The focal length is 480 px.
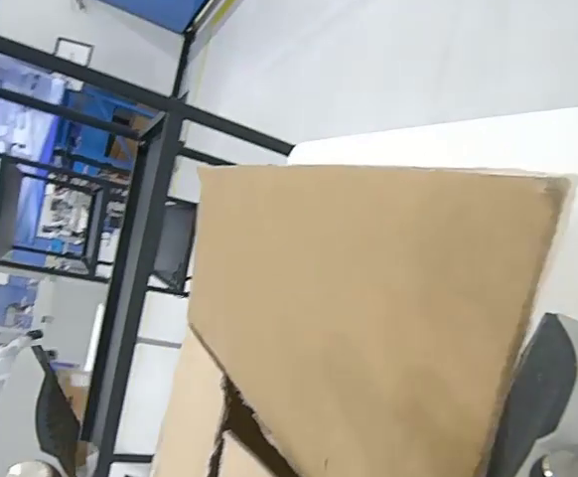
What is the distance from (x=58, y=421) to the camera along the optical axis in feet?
0.301

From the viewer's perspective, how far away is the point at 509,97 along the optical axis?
1124mm

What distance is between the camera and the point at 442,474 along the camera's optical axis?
0.093 metres

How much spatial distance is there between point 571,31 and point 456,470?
118.8cm

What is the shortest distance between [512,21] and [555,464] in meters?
1.341

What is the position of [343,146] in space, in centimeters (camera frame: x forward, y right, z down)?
(56.4, 6.0, -9.9)

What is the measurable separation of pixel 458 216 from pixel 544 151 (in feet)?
0.802

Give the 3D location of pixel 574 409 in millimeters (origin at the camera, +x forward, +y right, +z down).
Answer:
(72, 46, 28)

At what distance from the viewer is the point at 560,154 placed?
0.954ft

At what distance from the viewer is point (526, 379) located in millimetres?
86

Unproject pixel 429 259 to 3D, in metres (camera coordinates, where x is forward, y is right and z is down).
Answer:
(0.104, 0.030, 0.006)

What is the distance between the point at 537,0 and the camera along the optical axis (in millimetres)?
1128

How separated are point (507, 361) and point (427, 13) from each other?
1612mm

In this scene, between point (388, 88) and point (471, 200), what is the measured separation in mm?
1570

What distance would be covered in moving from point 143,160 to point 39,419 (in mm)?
1002

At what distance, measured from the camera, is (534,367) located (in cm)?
8.7

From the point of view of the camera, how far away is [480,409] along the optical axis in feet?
0.286

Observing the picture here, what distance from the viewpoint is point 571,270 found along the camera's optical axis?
0.267 meters
